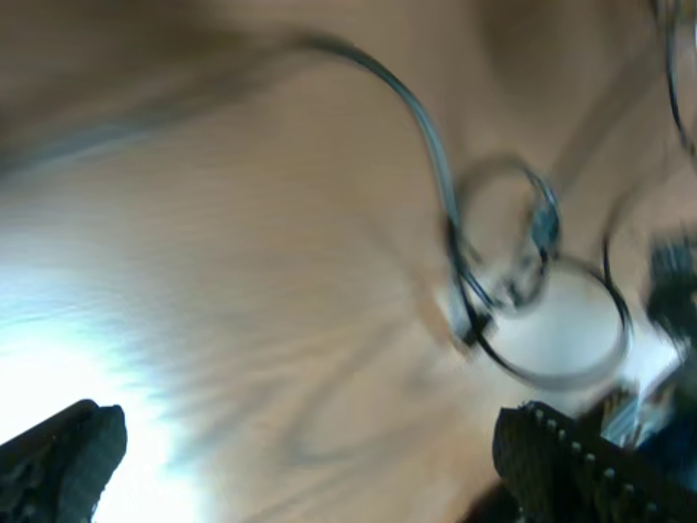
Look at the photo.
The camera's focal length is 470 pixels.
Prompt: Could you estimate how far pixel column 686, row 105 is from the camera in cm?
Response: 50.5

Prompt: If I drew a straight line from pixel column 330, row 214 to pixel column 429, row 420, how long would it be in cm?
Response: 17.3

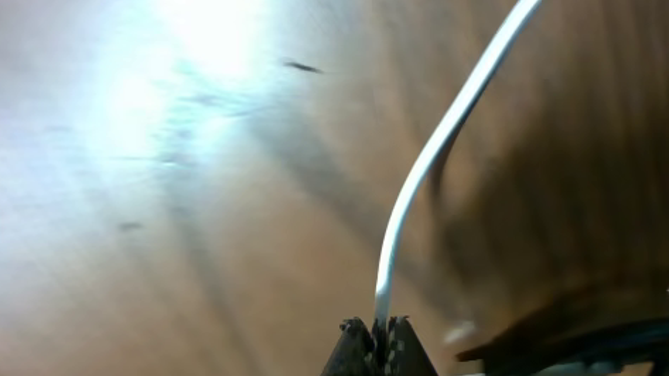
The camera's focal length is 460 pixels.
Prompt: Could you estimate how far pixel column 439, row 219 is from the camera in cm?
Response: 11.0

Prompt: If I drew a straight line from pixel column 538, row 342 to pixel column 666, row 102, how long would it be in cm?
Response: 7.0

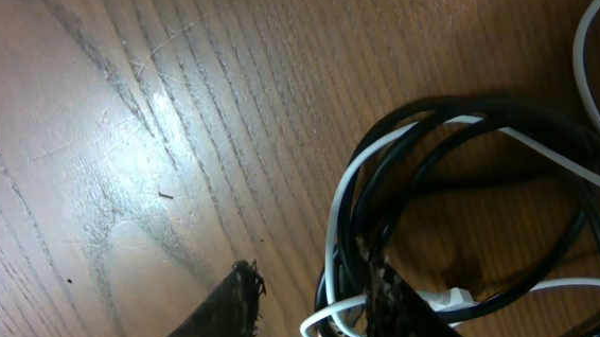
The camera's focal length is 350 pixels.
Prompt: Could you estimate how far pixel column 369, row 127 is from the camera in cm?
Response: 13.6

Prompt: If I drew a straight line from pixel column 388, row 259 to pixel column 437, row 273, how long would it be in cm?
Response: 2.3

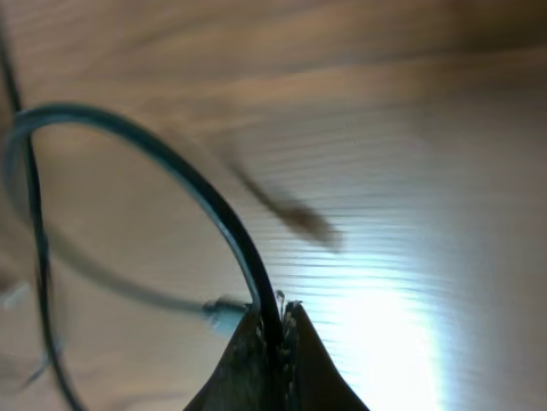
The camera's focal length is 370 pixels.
Prompt: Could you estimate how far pixel column 359, row 289 is from the camera in cm?
Response: 18.5

Prompt: If I drew a straight line from pixel column 528, row 16 to pixel column 459, row 158, how long would it be in cm?
Response: 5.4

